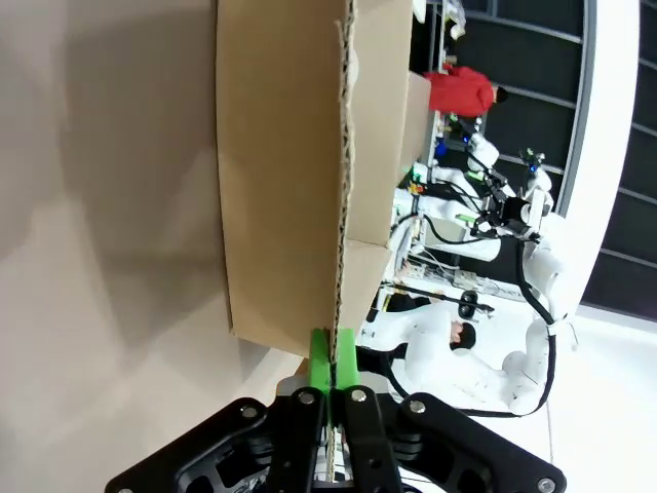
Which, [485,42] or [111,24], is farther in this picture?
[485,42]

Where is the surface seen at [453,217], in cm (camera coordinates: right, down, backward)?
(65.3, -26.4, -197.4)

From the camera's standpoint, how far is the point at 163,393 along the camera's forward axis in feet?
0.84

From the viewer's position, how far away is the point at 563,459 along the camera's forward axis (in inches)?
101.10

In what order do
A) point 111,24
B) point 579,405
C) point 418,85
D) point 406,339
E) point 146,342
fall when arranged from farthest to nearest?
point 579,405 > point 418,85 > point 406,339 > point 146,342 > point 111,24

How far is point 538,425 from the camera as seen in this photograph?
9.770 ft

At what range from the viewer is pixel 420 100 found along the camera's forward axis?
2129 mm

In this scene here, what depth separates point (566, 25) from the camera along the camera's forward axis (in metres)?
2.94

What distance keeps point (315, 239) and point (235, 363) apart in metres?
0.18

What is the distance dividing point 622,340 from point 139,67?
5586 mm

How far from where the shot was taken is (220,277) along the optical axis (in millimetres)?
311

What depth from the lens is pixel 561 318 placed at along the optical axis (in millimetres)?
763

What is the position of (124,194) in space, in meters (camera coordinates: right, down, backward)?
(-0.122, -0.041, -0.189)

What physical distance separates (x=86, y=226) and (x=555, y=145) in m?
4.72

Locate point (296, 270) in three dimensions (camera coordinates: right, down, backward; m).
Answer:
(-0.030, 0.004, -0.281)

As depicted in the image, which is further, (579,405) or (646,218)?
(646,218)

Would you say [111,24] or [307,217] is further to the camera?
[307,217]

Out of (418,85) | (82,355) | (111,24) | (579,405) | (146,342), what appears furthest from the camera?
(579,405)

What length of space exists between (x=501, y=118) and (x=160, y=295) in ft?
14.72

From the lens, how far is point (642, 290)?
394.7cm

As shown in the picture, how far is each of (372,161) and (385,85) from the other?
0.12 metres

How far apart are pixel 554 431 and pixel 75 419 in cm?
383.6

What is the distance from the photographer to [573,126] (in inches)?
137.77
